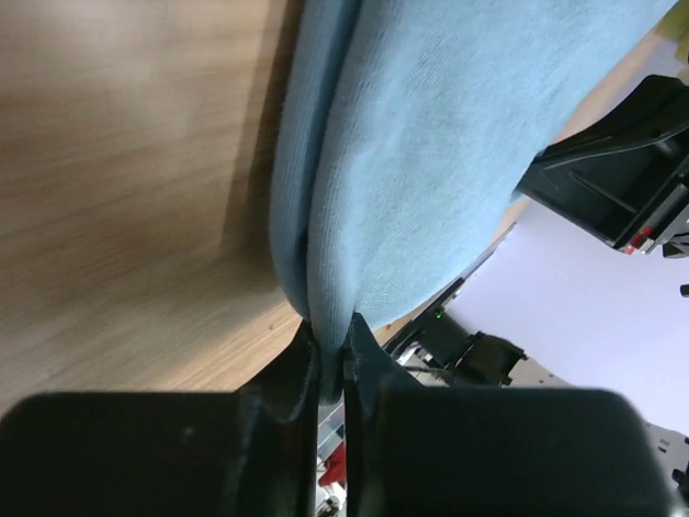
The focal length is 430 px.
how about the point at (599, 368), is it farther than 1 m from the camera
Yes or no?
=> no
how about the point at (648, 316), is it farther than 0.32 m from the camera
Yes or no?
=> yes
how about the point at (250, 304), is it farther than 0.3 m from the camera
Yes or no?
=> no
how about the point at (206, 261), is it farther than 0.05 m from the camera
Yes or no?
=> yes
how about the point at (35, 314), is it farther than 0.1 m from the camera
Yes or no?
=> no
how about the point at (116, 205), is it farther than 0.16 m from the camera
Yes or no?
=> no
